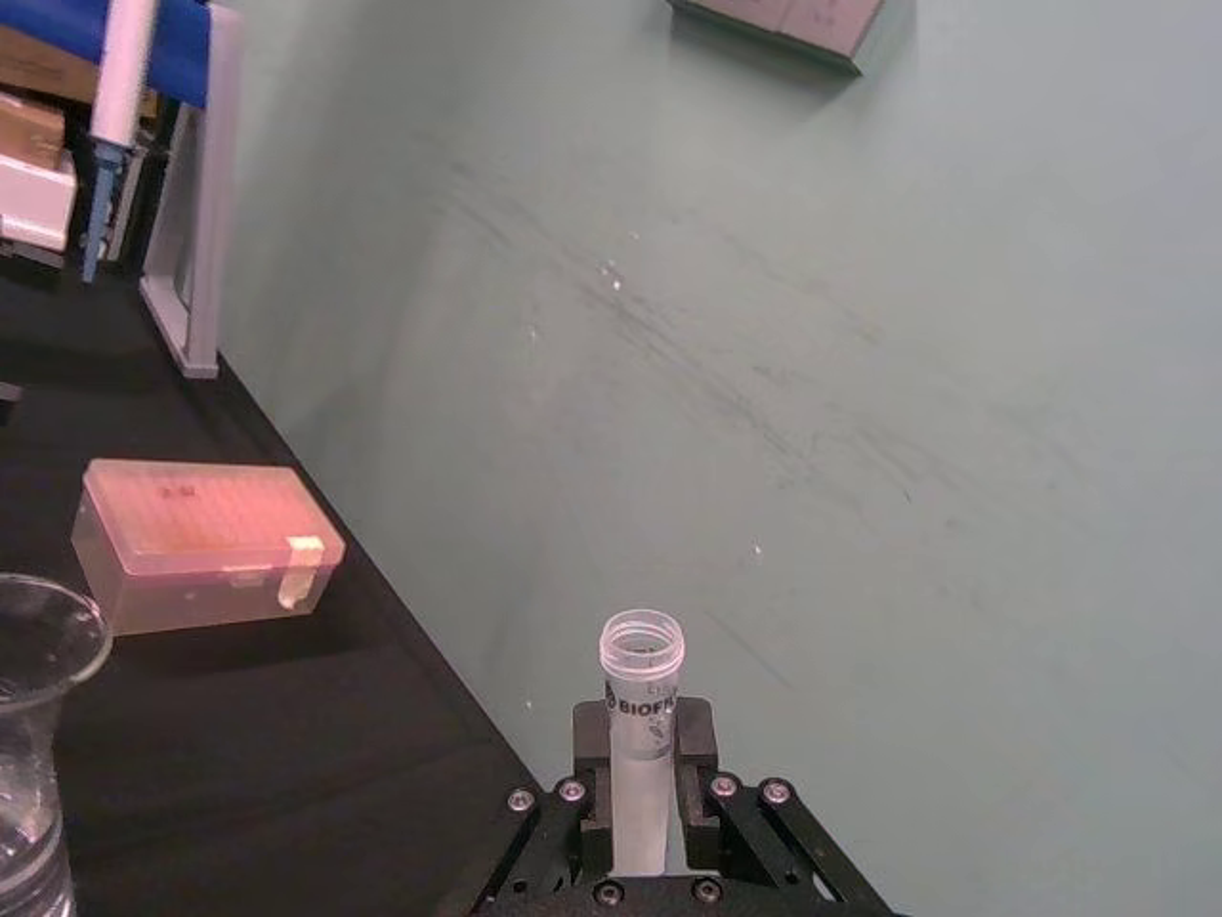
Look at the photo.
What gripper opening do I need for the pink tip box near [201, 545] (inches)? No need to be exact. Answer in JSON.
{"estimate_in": 4}
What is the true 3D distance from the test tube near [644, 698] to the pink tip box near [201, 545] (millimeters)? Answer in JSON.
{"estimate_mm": 322}
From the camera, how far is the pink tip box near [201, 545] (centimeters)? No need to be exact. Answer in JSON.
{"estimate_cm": 38}
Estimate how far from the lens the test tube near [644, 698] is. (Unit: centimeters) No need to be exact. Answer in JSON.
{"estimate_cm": 15}
